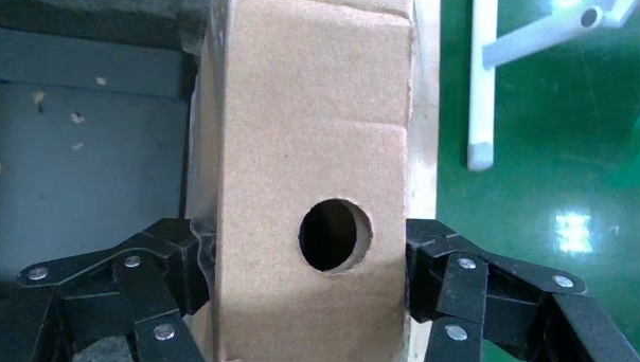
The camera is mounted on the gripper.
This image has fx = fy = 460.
Question: Which is closer: the box near (309, 139), the spot at (130, 224)?
Answer: the box near (309, 139)

